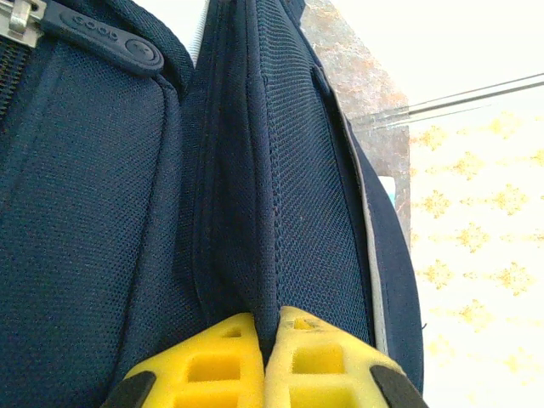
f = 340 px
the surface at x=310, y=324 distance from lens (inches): 3
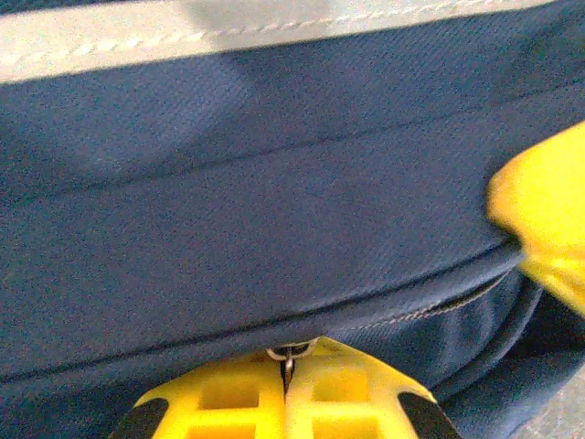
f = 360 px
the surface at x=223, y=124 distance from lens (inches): 3
